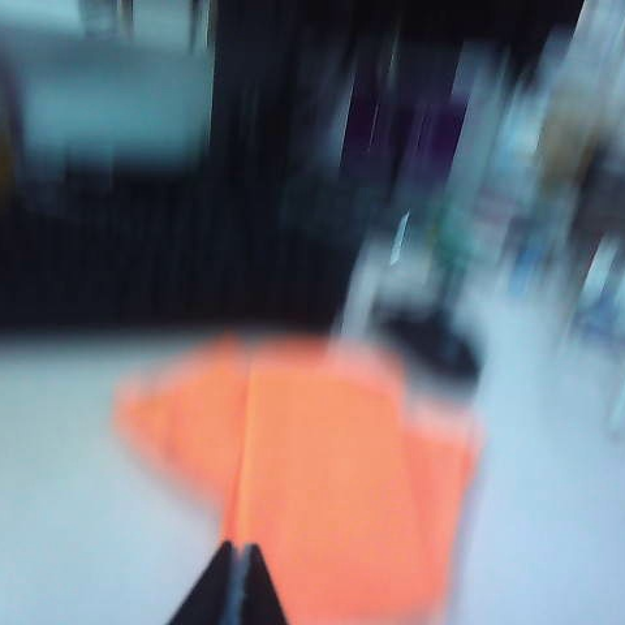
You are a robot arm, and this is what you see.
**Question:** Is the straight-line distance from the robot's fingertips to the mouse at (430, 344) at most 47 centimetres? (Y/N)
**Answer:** Y

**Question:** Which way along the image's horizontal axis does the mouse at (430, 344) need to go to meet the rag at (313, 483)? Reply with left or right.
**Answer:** left

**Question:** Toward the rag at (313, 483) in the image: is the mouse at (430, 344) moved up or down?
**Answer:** down

